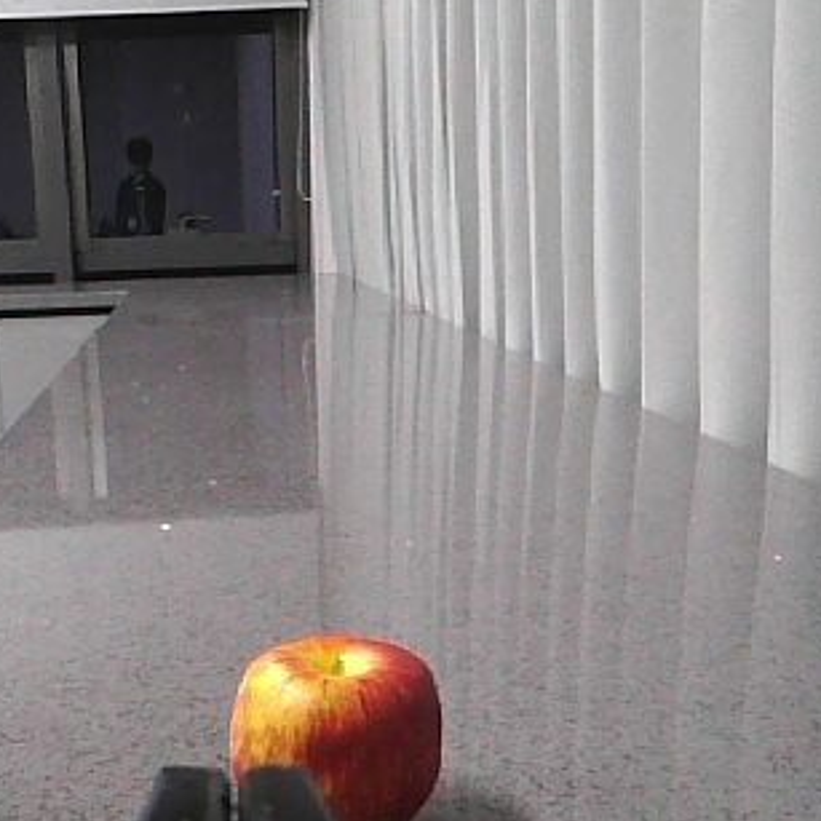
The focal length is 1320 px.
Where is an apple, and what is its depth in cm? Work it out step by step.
Pixel: (335, 728)
Endpoints: (245, 676), (439, 773)
Apparent size = √((439 − 245)² + (773 − 676)²) = 217 px
Actual size ≈ 7.1 cm
Distance = focal length × actual size ÷ apparent size = 1320 × 7.1 ÷ 217 = 43.2 cm
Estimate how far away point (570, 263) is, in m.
1.575
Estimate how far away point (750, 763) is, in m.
0.498
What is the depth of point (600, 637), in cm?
64.5
